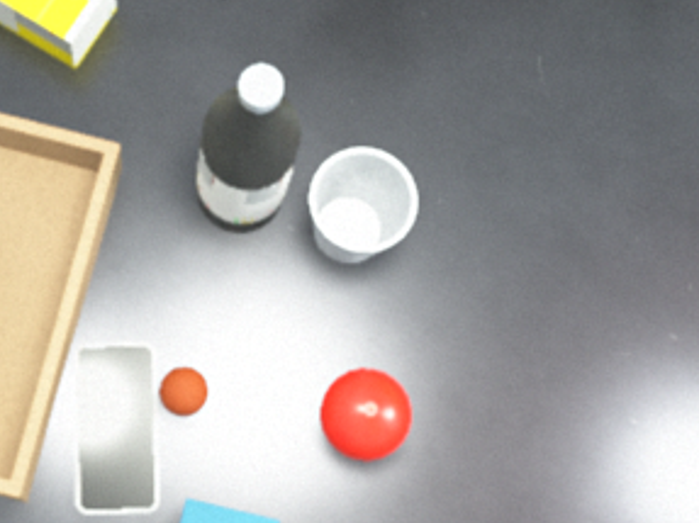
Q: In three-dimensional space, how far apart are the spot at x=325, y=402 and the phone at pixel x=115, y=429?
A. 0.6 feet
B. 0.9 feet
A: A
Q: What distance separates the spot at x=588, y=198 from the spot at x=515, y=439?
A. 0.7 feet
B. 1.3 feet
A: A
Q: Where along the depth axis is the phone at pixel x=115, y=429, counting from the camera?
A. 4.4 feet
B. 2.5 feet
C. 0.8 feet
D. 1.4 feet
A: A
